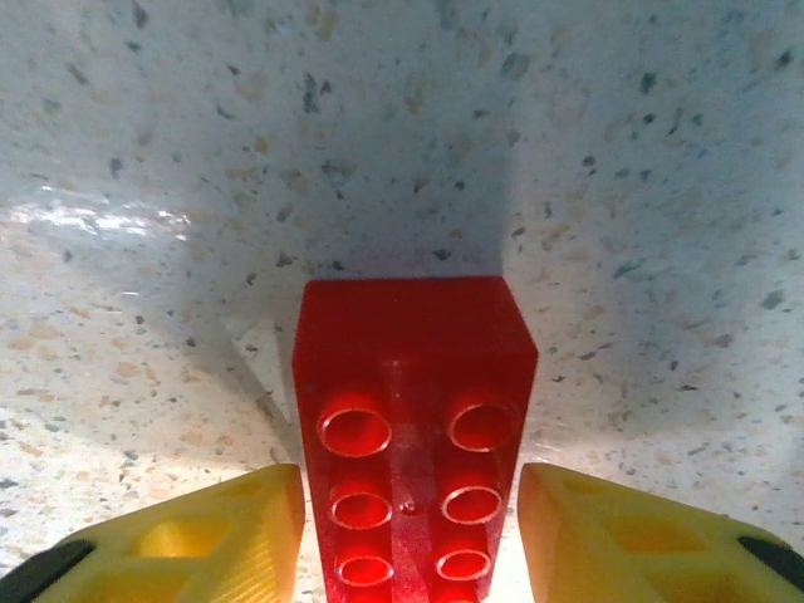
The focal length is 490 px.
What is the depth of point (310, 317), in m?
0.068
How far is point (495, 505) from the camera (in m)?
0.076
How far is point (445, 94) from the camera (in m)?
0.062
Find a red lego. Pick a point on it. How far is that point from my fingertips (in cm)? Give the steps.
Where the fingertips would meet: at (411, 489), depth: about 9.3 cm
Red lego: at (415, 369), depth: about 6.2 cm
Forward = object depth - fingertip depth = 6.2 - 9.3 = -3.1 cm
Right of the fingertips: about 0.0 cm
Down from the fingertips: about -2.7 cm
Distance = sqrt(forward^2 + right^2 + down^2) = sqrt((-3.1)^2 + 0.0^2 + (-2.7)^2) = 4.1 cm
